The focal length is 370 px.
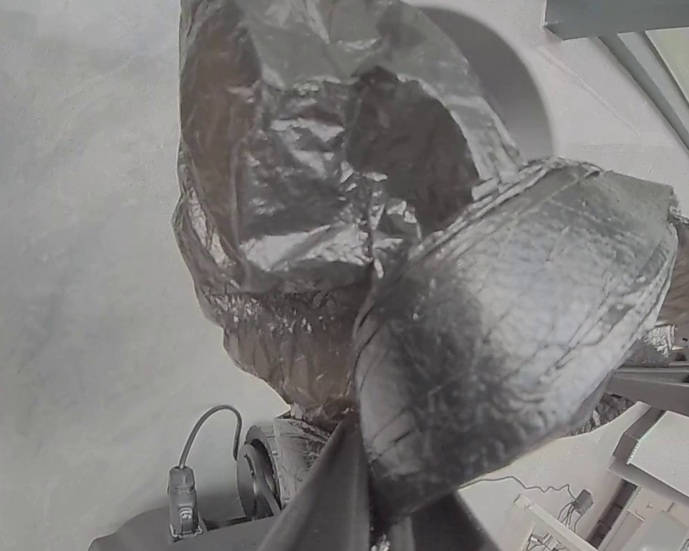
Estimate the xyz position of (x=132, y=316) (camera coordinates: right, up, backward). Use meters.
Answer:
(-0.218, -0.046, -0.357)

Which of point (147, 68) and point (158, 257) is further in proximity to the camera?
point (158, 257)

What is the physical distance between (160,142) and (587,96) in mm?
766

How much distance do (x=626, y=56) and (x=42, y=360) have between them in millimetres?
1134

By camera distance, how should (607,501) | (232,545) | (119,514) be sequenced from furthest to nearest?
(607,501), (119,514), (232,545)

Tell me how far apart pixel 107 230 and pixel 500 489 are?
3.656 ft

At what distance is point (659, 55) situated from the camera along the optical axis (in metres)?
0.65

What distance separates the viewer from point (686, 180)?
108.3cm

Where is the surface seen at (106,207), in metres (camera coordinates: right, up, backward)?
(-0.226, 0.058, -0.315)

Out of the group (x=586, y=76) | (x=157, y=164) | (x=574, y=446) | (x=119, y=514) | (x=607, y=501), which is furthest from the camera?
(x=607, y=501)

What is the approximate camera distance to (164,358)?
38.7cm

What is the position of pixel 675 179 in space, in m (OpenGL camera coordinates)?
(1.191, 0.313, -1.006)

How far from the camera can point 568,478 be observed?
4.161 ft

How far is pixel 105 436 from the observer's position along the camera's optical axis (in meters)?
0.38

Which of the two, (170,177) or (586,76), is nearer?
(170,177)

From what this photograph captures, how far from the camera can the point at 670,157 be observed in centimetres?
92.7

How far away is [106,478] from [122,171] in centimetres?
36.6

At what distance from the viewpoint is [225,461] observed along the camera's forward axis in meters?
0.46

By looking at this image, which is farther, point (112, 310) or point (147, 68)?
point (112, 310)

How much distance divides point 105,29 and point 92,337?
11.67 inches

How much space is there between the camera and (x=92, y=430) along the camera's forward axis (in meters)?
0.37

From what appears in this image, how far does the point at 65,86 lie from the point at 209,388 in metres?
0.35

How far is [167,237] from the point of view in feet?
1.15
